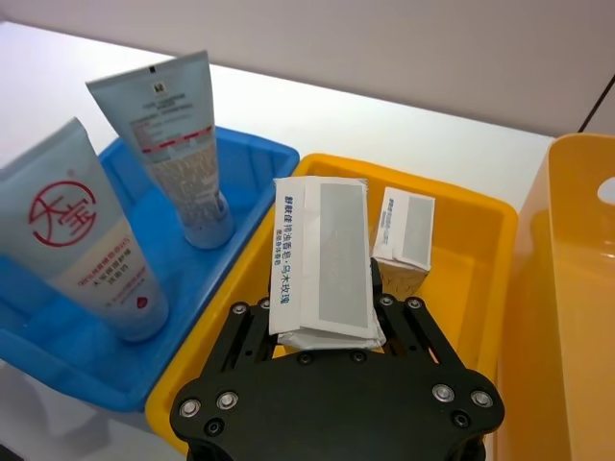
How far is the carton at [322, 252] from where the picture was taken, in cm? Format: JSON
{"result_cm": 13.1}
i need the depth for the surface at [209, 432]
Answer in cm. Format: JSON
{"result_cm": 10.2}
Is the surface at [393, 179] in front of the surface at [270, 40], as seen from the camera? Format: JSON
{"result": true}
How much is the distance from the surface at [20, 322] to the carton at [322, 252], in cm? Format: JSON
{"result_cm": 32.0}
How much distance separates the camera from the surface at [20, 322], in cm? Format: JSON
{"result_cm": 31.8}
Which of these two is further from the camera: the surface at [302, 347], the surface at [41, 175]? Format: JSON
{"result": "surface at [41, 175]"}
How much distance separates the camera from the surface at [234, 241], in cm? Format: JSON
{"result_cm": 28.3}
